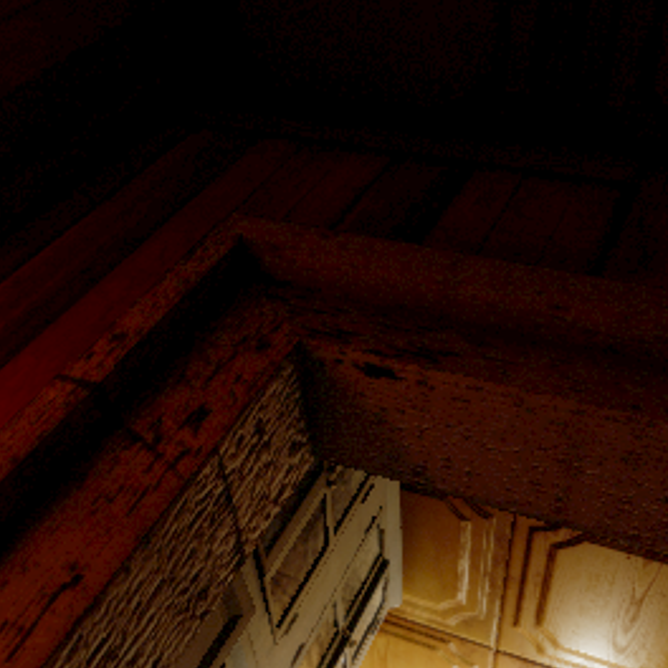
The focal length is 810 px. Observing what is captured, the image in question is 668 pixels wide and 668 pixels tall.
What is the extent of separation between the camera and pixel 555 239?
1.40 meters

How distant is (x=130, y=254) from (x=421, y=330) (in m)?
0.60

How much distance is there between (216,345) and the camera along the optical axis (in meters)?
1.11

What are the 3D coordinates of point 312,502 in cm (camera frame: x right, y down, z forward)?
(-5, 36, 170)

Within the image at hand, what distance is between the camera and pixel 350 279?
1178 mm

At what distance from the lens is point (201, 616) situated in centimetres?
99

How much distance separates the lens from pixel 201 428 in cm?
98

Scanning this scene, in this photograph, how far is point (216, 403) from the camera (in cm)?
102

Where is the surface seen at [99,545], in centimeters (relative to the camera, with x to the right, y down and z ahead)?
(-25, 23, 84)

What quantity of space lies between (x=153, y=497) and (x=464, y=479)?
1.49 feet

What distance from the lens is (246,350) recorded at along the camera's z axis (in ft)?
3.61

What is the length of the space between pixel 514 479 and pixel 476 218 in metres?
0.55

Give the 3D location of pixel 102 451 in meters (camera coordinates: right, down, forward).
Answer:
(-0.27, 0.14, 0.96)

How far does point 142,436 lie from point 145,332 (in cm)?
15

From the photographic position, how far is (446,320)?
1.12 m

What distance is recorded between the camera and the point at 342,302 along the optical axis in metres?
1.18
